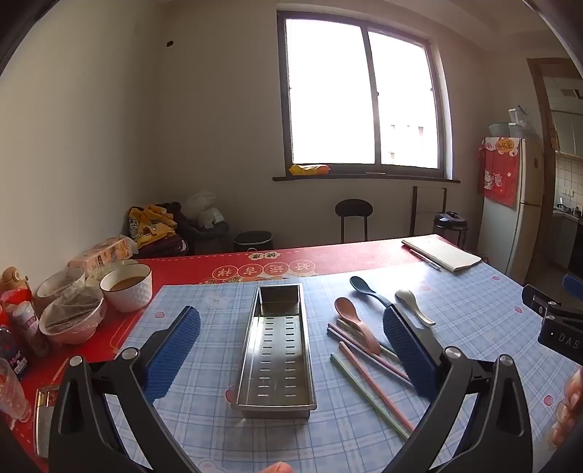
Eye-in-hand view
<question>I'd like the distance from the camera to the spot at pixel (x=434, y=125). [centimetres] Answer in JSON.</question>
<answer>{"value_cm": 147.7}</answer>
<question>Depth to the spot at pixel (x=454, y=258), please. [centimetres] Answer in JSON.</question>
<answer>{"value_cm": 56.7}</answer>
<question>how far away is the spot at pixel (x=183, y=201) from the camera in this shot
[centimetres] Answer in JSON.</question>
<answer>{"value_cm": 132.5}</answer>
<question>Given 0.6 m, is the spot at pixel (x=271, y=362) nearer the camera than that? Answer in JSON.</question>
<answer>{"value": true}</answer>
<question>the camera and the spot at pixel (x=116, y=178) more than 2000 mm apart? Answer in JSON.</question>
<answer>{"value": false}</answer>
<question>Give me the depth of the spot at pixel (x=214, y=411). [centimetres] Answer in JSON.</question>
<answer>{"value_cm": 22.0}</answer>
